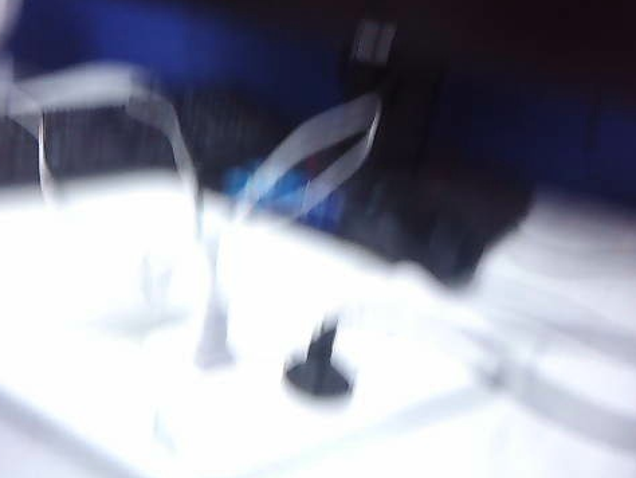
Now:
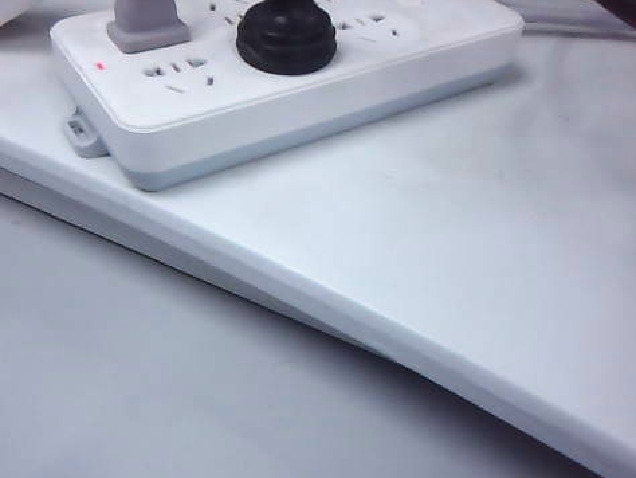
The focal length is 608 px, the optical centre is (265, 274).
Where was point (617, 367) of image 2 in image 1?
out of view
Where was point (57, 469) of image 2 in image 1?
out of view
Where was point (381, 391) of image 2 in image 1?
out of view
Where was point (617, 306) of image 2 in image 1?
out of view
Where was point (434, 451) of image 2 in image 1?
out of view
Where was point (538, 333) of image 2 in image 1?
out of view
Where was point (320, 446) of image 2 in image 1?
out of view
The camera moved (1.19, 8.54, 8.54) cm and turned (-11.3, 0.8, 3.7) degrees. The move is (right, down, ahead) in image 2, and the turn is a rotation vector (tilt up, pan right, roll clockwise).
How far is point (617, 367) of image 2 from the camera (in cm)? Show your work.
In image 1: out of view, so can't triangulate
Depth: about 17.6 cm
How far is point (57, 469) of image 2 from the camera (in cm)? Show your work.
In image 1: out of view, so can't triangulate
Depth: about 20.0 cm
